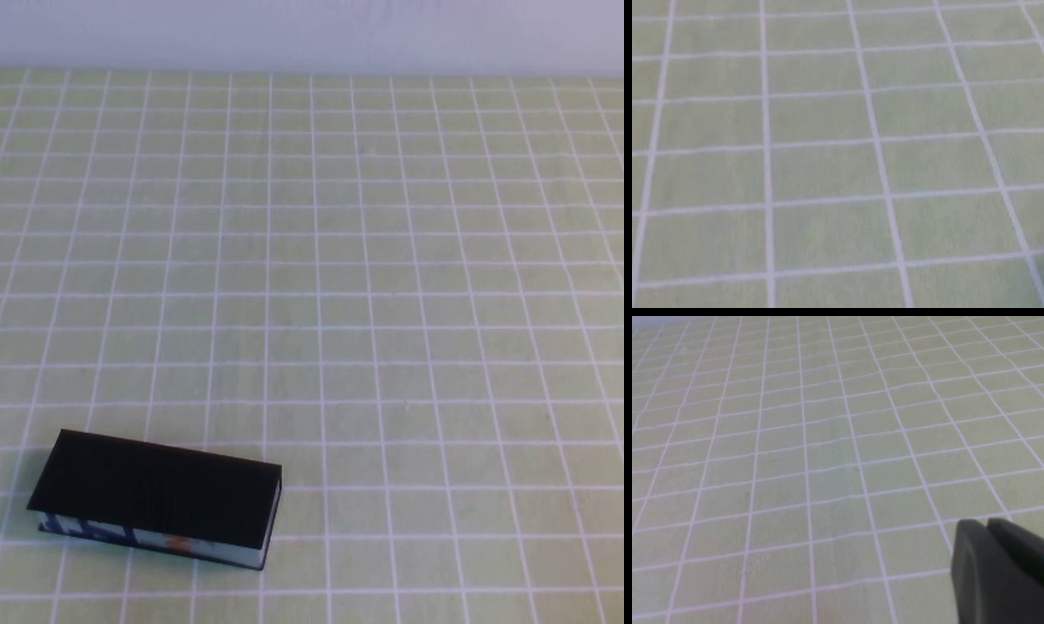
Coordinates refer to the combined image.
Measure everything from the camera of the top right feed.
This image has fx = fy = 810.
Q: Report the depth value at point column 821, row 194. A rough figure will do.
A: about 33 cm
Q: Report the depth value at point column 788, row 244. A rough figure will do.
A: about 31 cm
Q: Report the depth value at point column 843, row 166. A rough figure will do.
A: about 35 cm
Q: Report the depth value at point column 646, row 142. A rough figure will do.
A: about 36 cm
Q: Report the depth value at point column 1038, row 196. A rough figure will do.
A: about 33 cm
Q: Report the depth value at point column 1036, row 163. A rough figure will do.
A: about 35 cm
